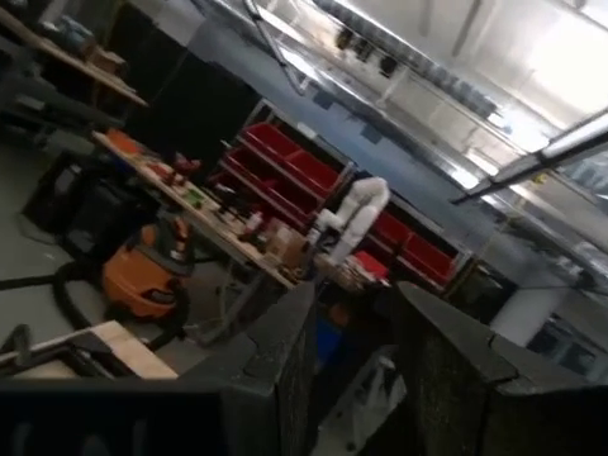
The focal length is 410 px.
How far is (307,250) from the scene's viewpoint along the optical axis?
293.4cm

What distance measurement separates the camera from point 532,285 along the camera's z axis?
464.5cm

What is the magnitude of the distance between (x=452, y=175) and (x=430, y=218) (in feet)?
1.843

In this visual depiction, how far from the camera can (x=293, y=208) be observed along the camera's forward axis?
409.0 centimetres

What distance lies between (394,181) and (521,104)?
170.1 cm

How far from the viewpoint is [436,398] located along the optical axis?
7.7cm

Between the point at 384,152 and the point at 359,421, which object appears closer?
the point at 359,421

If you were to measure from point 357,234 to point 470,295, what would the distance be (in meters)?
2.758

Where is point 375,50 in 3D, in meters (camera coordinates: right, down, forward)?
(0.797, -1.972, 4.514)

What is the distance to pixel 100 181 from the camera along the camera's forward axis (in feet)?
9.424

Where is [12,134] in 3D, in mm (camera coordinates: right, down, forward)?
(-2785, -890, 4004)

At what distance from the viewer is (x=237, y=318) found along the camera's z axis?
3.207 metres

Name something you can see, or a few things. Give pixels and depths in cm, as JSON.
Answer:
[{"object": "orange shop vacuum", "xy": [141, 274], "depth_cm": 254.3}]

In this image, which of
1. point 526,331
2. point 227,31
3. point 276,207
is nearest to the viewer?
point 276,207

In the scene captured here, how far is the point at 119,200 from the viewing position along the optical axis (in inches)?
109.45

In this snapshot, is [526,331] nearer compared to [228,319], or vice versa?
[228,319]

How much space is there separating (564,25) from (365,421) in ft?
10.197

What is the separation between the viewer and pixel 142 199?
2.981 meters
